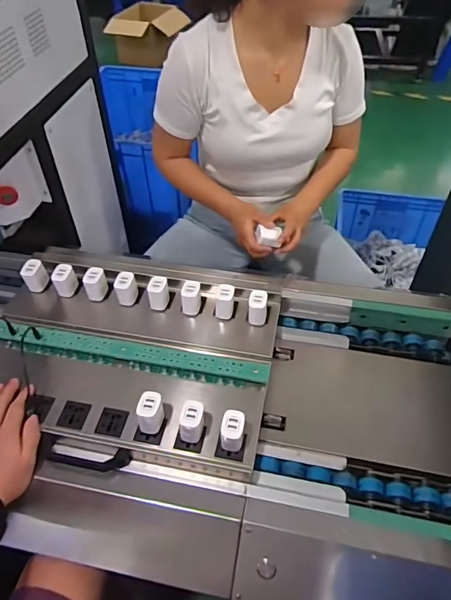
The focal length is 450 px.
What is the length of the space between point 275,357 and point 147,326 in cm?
24.4

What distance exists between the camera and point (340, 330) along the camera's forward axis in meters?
0.825

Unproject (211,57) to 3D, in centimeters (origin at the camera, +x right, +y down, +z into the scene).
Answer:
(-2.5, -43.5, 79.6)

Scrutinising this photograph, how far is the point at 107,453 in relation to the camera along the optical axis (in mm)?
635

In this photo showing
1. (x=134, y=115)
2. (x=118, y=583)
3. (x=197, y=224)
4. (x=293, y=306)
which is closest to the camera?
(x=118, y=583)

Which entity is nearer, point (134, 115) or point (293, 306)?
point (293, 306)

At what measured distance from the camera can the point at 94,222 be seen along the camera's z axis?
1.153m

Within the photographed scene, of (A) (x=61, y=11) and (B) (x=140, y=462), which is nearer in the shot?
(B) (x=140, y=462)

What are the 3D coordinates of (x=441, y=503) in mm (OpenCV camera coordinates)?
(301, 284, 621)

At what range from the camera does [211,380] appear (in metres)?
0.719

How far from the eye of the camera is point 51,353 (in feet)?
2.508

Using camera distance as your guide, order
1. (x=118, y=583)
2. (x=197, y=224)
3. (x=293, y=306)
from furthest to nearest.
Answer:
(x=197, y=224) → (x=293, y=306) → (x=118, y=583)

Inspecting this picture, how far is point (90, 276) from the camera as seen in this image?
789mm

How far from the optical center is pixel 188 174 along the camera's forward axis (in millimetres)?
923

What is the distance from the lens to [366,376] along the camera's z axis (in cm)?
80.6

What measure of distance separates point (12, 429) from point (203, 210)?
668mm

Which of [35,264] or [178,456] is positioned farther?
[35,264]

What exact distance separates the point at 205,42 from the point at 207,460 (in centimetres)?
69.9

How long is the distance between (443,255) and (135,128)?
1224 millimetres

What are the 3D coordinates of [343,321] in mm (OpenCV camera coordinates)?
(225, 41, 853)

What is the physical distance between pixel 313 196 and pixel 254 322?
1.055 ft

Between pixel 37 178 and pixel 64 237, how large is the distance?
0.195 m

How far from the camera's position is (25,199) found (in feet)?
2.929
